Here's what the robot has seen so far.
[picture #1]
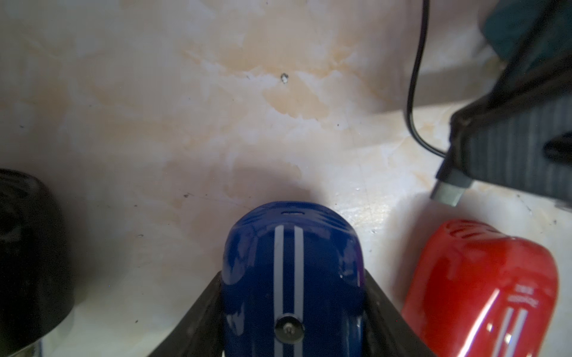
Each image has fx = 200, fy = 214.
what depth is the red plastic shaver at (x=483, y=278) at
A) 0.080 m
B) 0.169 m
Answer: A
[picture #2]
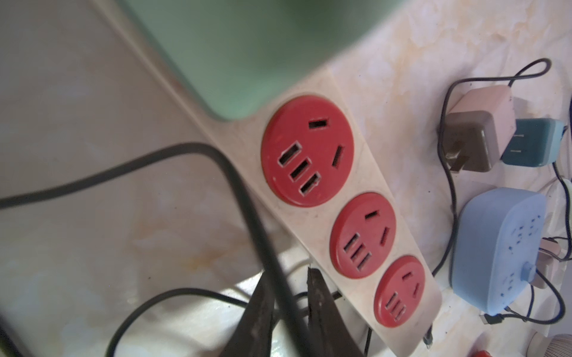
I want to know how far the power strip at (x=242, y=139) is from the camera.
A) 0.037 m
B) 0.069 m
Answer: B
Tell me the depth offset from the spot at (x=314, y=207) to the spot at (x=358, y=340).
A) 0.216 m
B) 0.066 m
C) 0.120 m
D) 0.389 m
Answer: B
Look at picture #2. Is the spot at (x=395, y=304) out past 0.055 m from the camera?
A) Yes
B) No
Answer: A
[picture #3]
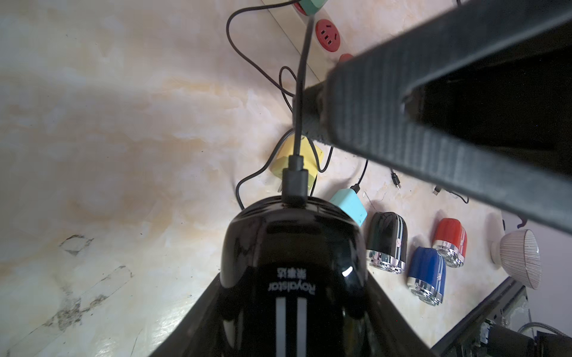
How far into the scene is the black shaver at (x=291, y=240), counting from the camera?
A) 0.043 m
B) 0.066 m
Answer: B
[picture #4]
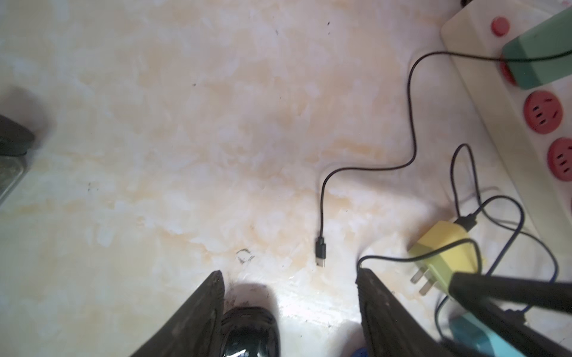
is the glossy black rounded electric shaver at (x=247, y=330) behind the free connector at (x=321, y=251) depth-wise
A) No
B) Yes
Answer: A
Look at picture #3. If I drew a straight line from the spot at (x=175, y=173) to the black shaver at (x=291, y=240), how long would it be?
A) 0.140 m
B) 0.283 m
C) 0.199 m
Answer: A
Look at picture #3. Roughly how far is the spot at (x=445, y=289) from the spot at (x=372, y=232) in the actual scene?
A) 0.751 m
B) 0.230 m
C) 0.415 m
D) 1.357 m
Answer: B
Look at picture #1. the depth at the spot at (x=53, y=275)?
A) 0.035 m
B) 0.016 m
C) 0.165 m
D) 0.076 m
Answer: D
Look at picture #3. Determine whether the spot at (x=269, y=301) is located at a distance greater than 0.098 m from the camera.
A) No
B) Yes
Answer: A
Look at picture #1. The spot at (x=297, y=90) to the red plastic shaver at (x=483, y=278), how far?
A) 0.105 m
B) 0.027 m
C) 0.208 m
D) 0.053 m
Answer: A
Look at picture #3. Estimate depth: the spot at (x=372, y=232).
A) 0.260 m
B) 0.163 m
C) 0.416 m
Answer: A
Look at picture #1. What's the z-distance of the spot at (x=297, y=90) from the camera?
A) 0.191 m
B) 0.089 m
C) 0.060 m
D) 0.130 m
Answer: B
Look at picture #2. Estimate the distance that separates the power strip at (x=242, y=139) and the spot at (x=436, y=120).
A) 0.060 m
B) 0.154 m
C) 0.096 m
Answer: B
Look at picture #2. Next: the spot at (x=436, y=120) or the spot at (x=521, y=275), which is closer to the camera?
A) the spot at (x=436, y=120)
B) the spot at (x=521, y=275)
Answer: A
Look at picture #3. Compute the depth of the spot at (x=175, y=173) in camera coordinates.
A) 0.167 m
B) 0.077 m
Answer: A
